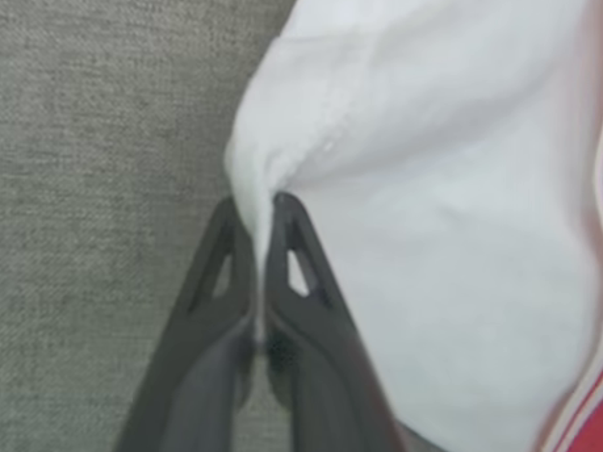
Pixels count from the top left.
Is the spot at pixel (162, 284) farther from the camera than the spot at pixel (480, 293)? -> No
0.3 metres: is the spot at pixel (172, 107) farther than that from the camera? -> No
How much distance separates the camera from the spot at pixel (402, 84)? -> 0.132 metres
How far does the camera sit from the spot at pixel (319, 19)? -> 0.133 metres
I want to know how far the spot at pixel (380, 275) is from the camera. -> 0.147 metres
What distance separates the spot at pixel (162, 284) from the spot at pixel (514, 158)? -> 0.086 metres
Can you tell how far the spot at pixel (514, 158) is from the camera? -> 0.155 metres
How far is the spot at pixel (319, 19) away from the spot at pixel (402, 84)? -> 0.022 metres
